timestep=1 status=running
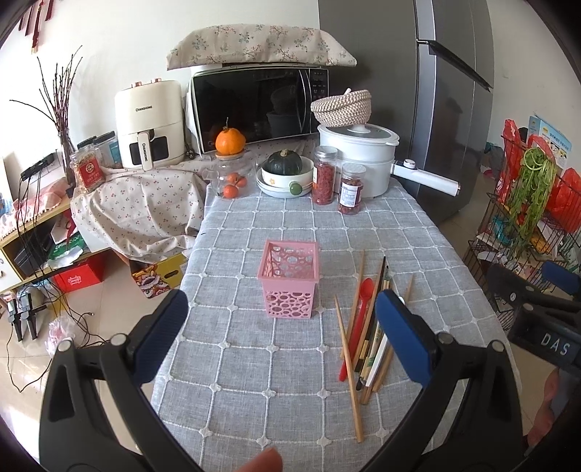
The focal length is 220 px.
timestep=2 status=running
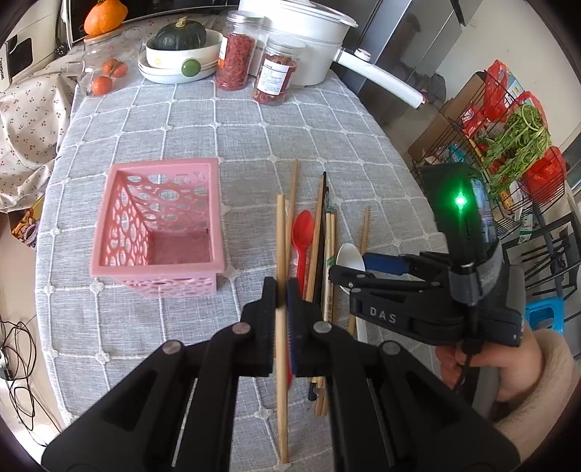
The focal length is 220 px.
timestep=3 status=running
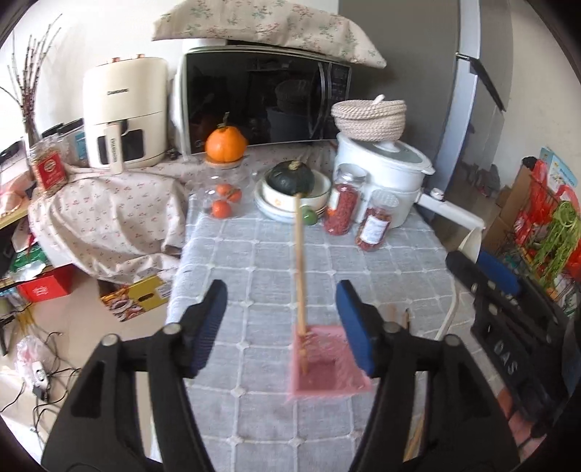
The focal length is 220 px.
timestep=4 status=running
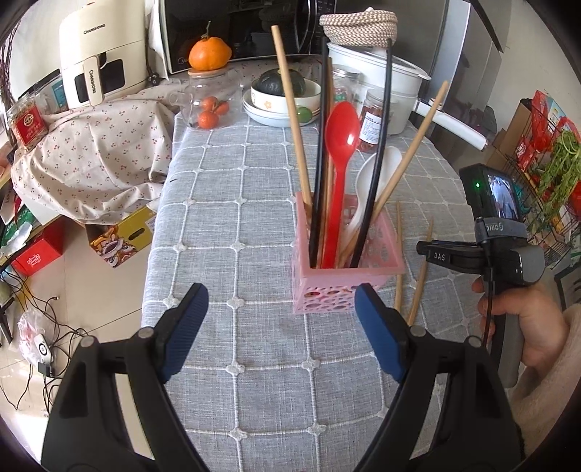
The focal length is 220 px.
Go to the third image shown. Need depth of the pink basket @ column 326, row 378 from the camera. I'd say 24.1 centimetres.
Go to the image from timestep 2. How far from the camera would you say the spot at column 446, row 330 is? I'd say 8.5 centimetres.
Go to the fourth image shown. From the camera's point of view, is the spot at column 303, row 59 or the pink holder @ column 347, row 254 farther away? The spot at column 303, row 59 lies farther out.
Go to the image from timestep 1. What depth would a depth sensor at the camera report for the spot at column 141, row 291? Roughly 66.4 centimetres from the viewpoint.
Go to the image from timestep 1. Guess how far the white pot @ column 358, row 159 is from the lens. Close to 51.0 centimetres.
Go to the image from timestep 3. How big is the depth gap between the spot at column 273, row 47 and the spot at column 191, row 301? Looks like 6.9 centimetres.
